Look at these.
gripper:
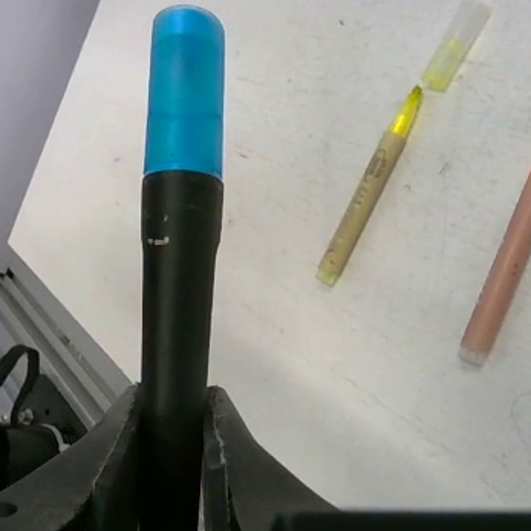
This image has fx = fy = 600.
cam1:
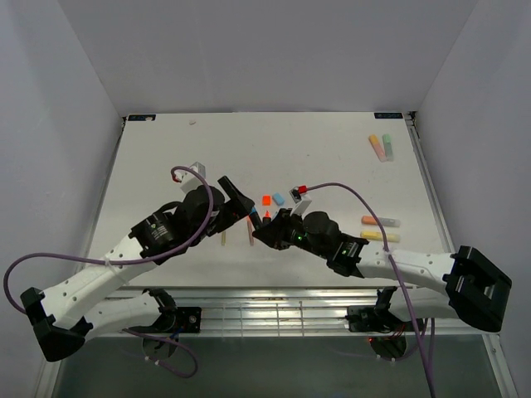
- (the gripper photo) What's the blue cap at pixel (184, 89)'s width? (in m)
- 0.015 m.
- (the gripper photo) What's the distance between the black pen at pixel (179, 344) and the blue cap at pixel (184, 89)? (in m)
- 0.050 m.
